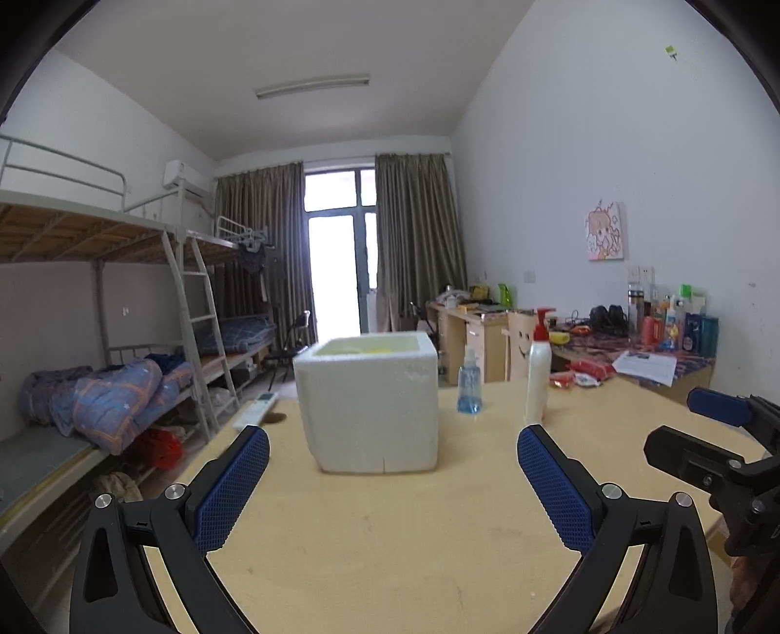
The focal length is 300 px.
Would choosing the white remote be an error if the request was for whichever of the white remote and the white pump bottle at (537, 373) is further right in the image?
yes

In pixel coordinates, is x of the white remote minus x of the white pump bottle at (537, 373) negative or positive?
negative

